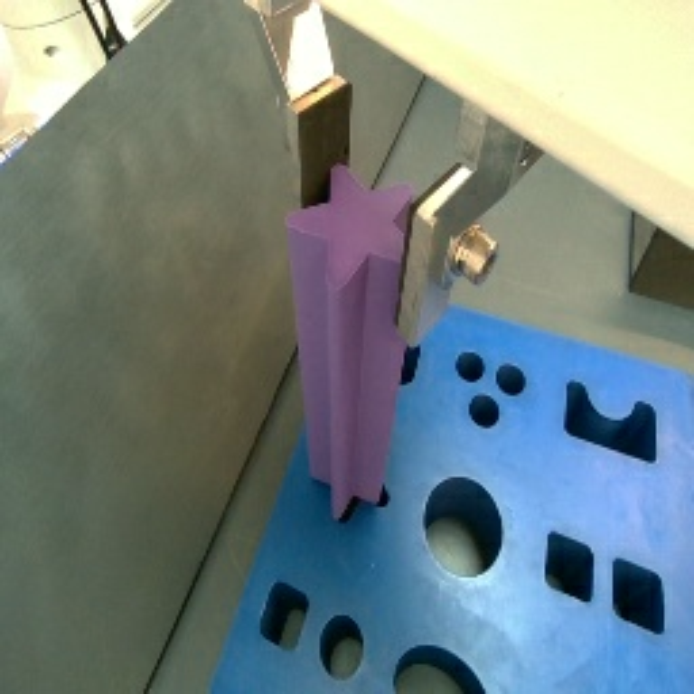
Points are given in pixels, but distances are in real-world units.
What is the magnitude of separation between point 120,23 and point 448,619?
19.42 inches

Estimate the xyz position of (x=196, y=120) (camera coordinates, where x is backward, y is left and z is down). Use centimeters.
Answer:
(-32.8, 11.1, -13.4)

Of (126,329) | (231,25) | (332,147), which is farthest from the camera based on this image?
(231,25)

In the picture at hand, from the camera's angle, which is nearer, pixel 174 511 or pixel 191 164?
pixel 174 511

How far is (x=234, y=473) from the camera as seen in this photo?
12.24 inches

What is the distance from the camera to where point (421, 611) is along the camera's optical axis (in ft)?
0.724

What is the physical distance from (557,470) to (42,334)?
307 mm

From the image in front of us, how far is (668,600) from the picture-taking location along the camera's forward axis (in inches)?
8.33

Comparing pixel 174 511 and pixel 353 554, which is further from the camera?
pixel 174 511

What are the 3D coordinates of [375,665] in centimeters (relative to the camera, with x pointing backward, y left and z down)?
(-21.2, -1.8, 11.9)

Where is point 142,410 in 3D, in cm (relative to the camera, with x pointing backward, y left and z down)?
(-27.5, 12.8, 3.0)

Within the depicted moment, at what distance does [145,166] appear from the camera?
298 mm

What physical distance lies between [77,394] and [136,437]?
40 mm

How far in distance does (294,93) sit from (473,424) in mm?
196

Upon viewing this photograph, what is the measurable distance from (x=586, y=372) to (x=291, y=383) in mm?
216

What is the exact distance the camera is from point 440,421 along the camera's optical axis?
0.882 feet

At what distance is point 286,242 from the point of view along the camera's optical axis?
1.205ft

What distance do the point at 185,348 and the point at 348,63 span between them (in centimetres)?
29.7

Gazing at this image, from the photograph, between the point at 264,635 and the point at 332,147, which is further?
the point at 264,635

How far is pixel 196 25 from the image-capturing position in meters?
0.339

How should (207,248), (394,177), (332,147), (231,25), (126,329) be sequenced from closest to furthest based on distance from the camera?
(332,147)
(126,329)
(207,248)
(231,25)
(394,177)

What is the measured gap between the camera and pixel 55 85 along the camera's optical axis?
40.3cm

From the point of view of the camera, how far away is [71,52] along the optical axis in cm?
39.2
